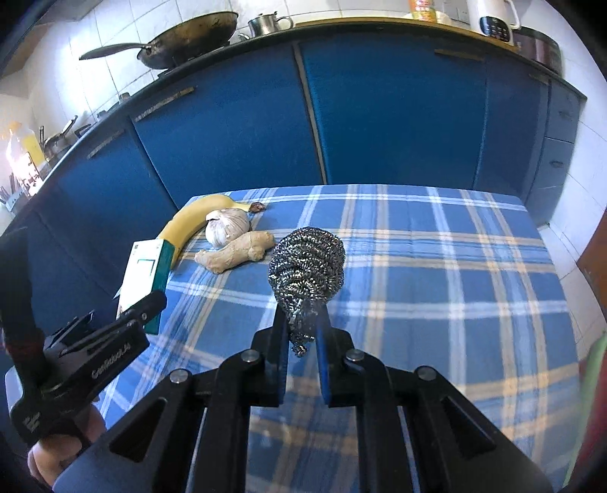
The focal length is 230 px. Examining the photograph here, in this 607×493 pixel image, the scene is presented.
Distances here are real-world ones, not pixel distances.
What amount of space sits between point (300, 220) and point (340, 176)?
30.1cm

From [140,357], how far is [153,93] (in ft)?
1.565

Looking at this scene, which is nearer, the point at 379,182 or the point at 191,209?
the point at 191,209

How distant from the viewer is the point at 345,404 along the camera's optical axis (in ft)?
0.198

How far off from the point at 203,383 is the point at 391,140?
0.543m

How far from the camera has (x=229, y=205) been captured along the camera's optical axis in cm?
30.3

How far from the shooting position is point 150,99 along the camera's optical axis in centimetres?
32.9

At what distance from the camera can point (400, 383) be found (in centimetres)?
6.2

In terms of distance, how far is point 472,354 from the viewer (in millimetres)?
124

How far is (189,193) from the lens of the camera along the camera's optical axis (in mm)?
507

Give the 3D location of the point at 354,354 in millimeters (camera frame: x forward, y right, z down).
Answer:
(72, 18, 35)

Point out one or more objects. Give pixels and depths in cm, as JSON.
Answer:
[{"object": "garlic bulb", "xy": [227, 227], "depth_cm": 24.6}, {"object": "banana", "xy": [189, 227], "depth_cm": 28.9}, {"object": "steel wool scourer", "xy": [307, 265], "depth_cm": 11.2}, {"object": "ginger root", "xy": [235, 251], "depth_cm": 23.1}]

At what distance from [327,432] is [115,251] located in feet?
2.654

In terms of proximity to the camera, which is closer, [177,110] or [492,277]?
[492,277]

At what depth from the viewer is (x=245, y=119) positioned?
404mm

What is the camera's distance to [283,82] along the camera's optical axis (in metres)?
0.357

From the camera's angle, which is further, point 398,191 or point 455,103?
point 455,103

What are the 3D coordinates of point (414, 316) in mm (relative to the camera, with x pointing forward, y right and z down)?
(160, 87, 50)
